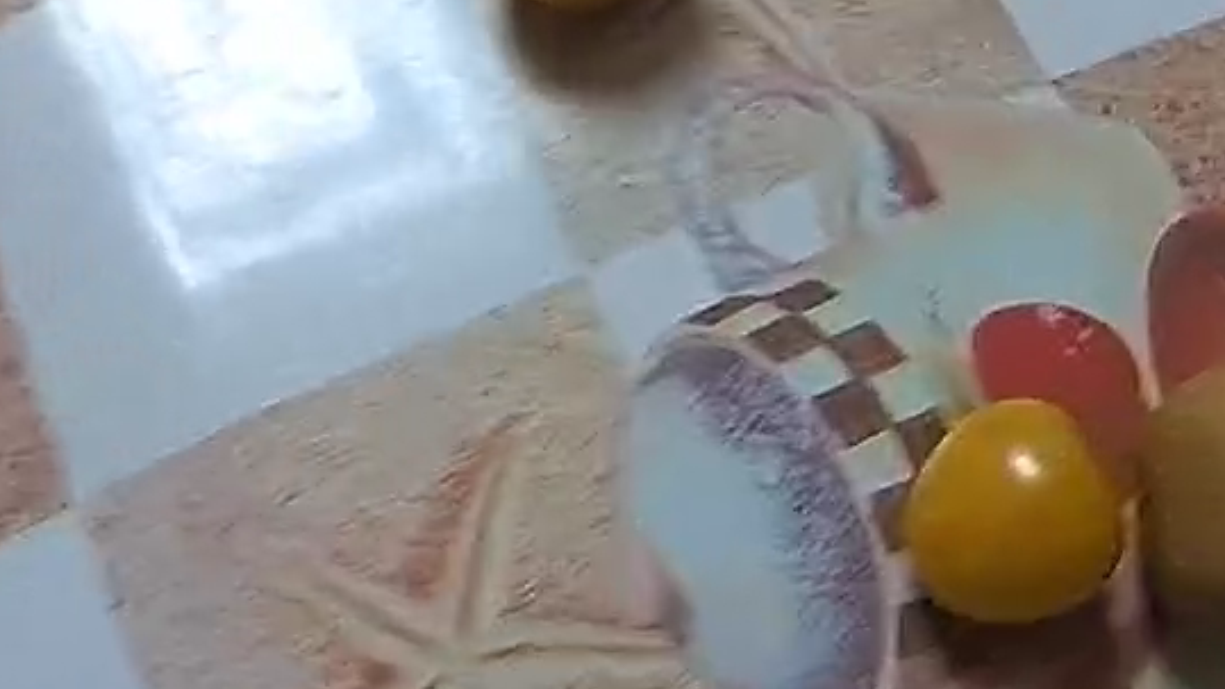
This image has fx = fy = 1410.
From the image, the width of the yellow cherry tomato at (1012, 510) is estimated at 0.9 inches.
The yellow cherry tomato at (1012, 510) sits 5.3 inches from the camera.
